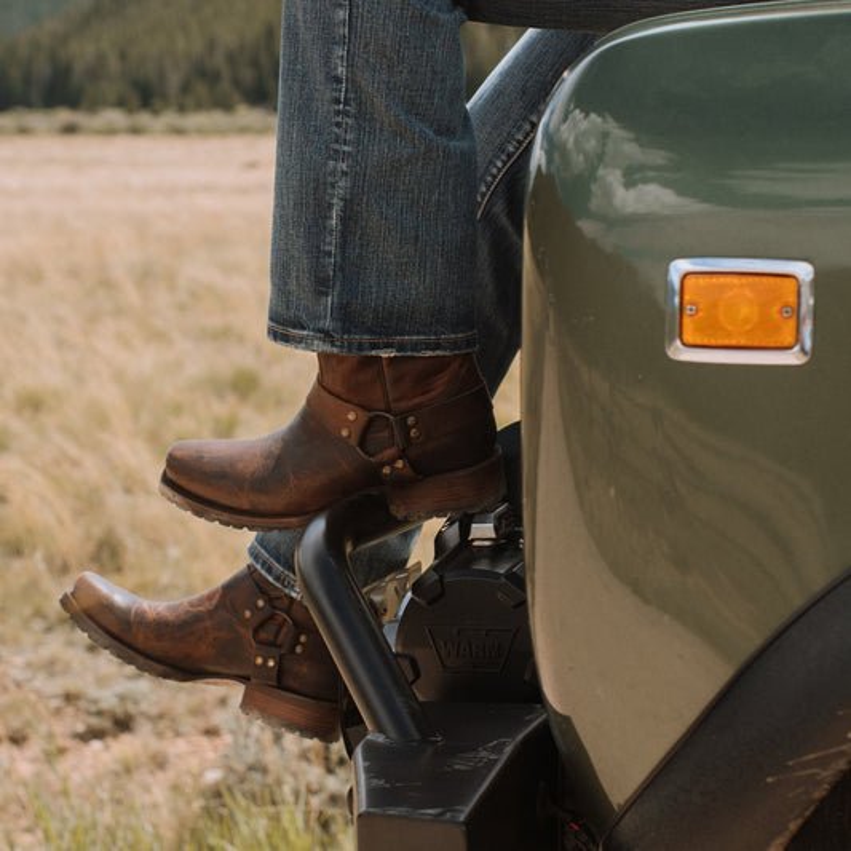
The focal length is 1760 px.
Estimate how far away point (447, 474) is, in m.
1.660
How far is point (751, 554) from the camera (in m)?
1.297
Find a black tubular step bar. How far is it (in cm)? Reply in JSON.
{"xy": [356, 615], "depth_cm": 155.6}
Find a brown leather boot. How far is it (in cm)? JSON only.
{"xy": [355, 447], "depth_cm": 164.3}
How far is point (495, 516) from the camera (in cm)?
178.7
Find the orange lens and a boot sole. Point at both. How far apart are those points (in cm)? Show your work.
Orange lens: pixel (740, 310), depth ≈ 128.3 cm
Boot sole: pixel (399, 500), depth ≈ 166.8 cm
Difference across the image ≈ 29.7 cm
Depth difference = 166.8 - 128.3 = 38.5 cm
Straight-line distance = sqrt(difference across the image^2 + depth difference^2) = sqrt(29.7^2 + 38.5^2) = 48.6 cm
